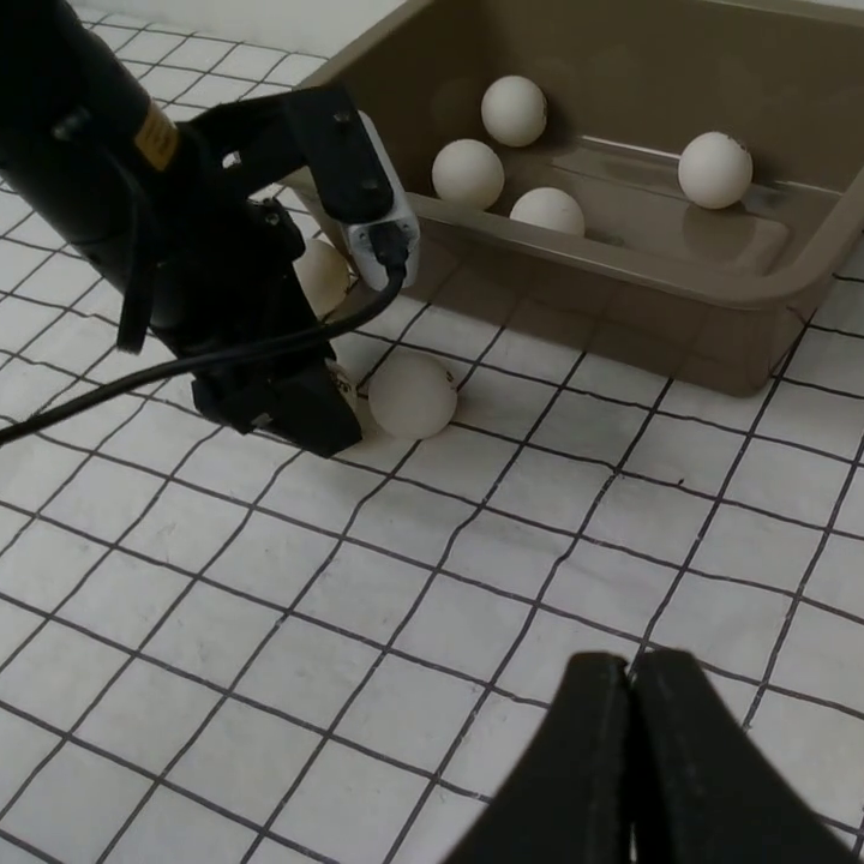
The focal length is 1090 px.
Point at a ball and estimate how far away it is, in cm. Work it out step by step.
Location: (717, 160)
Opposite edges: (715, 132), (715, 208)
Apparent size = 208 − 132 = 76 px
Actual size ≈ 4.0 cm
Distance = focal length × actual size / apparent size = 1090 × 4.0 / 76 = 57.4 cm
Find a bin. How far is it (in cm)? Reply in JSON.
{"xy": [684, 292], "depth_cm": 44.0}
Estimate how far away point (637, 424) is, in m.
0.514
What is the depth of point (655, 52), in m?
0.619
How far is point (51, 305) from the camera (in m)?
0.638
